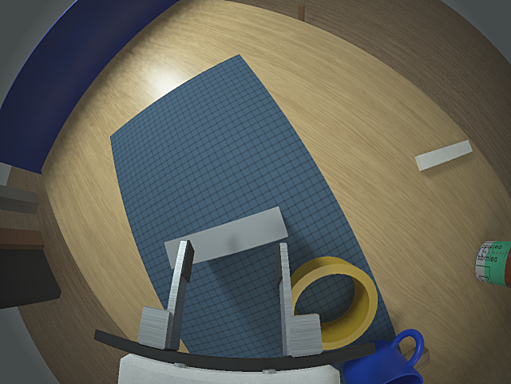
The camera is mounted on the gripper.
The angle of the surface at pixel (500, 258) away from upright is 0 deg.
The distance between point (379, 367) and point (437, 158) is 274mm.
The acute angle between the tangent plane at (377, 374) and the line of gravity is 0 deg.
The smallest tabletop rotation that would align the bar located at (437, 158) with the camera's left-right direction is 14 deg.
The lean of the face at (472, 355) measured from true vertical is 90 deg.
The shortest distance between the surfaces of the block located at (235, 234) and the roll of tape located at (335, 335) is 41mm.
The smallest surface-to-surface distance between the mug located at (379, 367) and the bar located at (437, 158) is 200mm.
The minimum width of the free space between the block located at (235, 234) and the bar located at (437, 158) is 200mm.
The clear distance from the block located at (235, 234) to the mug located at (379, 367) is 188mm.
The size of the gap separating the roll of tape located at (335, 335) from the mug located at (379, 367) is 52mm.
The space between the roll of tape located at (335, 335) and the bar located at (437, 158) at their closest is 157mm.
